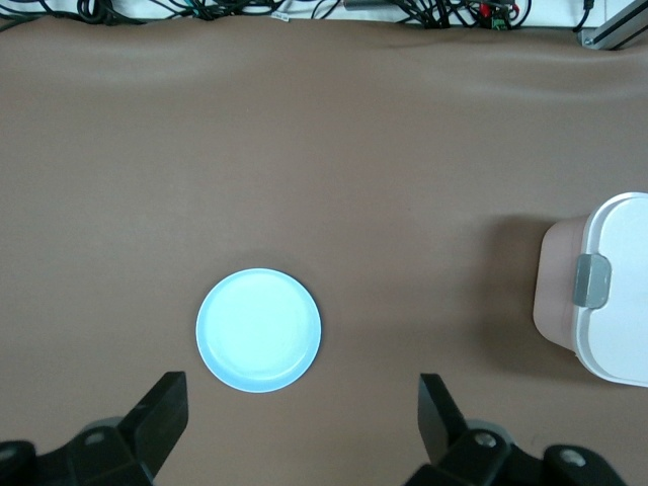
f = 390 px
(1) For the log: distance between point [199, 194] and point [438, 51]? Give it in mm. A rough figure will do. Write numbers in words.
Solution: four hundred forty-six millimetres
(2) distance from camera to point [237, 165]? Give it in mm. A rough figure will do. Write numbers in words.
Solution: six hundred nine millimetres
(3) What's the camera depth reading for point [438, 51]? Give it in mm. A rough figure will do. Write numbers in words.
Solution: six hundred thirty millimetres
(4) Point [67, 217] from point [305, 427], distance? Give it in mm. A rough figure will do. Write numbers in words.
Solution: four hundred eighty-eight millimetres
